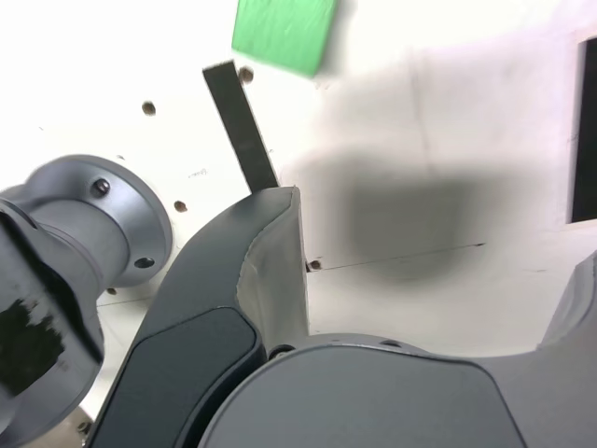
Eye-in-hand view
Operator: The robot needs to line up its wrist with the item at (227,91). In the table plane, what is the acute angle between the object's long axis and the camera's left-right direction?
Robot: approx. 72 degrees
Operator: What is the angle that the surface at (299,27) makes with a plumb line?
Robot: approx. 89 degrees
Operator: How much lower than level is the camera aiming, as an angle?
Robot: approx. 59 degrees
